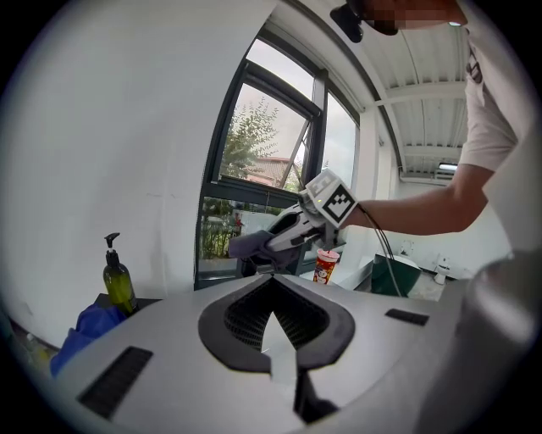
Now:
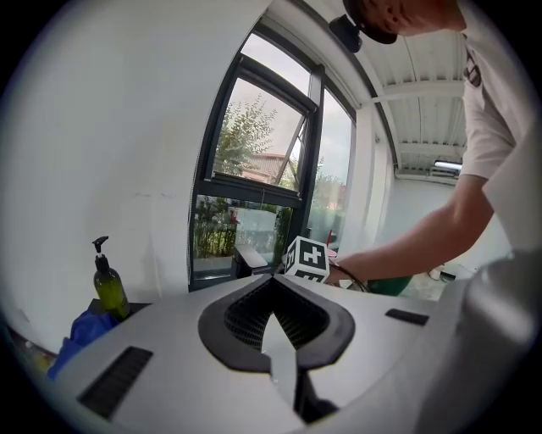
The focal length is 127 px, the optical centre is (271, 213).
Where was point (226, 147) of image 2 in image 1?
[231, 151]
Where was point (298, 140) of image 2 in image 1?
[302, 144]
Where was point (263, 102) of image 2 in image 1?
[267, 105]
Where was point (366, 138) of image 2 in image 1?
[370, 141]
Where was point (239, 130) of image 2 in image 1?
[244, 133]
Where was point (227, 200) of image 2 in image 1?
[232, 203]
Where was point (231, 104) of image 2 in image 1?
[236, 109]
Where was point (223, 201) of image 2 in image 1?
[229, 203]
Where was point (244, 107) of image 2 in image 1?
[248, 111]
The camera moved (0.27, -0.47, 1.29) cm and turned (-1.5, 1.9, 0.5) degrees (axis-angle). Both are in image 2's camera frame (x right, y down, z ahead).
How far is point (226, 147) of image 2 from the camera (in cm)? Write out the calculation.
Match in image 1: (231, 151)
Lens distortion: too large to triangulate
Depth ≈ 66.1 cm
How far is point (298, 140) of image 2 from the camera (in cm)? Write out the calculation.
Match in image 1: (302, 144)
Lens distortion: too large to triangulate
Depth ≈ 95.1 cm
